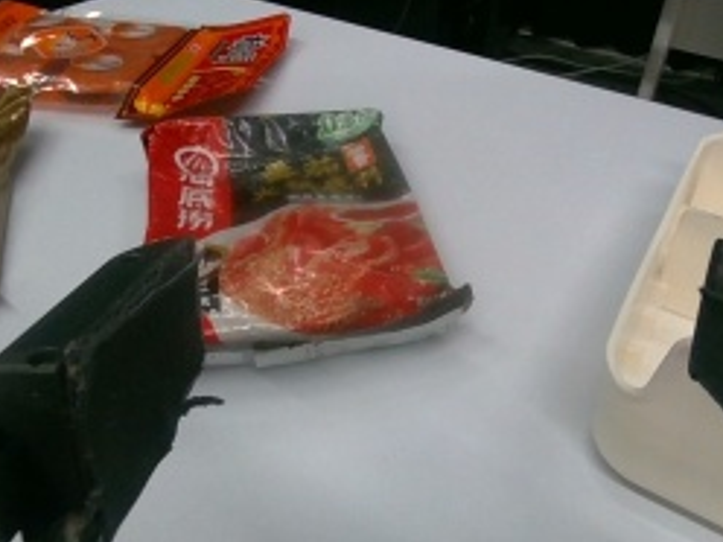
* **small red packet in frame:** Yes
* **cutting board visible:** No
